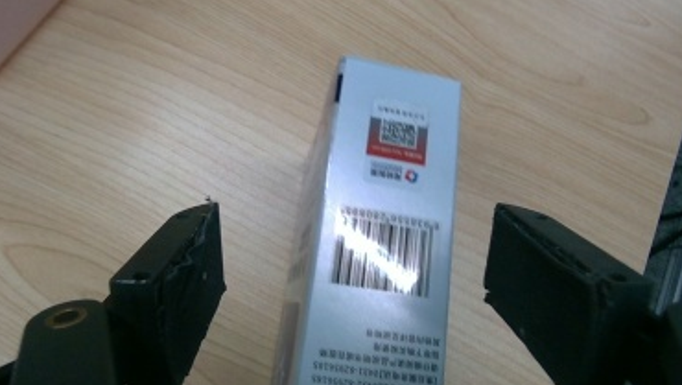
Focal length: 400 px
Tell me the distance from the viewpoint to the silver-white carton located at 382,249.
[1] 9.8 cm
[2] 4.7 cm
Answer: 1
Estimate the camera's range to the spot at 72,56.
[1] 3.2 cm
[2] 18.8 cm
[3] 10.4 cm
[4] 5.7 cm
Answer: 2
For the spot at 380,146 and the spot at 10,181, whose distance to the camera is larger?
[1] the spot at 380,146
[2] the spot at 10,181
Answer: 2
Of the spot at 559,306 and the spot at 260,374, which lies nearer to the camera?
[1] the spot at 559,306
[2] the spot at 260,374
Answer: 1
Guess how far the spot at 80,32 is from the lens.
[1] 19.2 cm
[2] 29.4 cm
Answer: 1
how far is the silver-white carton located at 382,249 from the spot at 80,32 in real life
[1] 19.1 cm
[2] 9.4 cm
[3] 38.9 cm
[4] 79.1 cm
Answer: 1
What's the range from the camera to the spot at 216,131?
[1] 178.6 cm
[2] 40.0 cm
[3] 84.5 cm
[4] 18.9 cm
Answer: 4
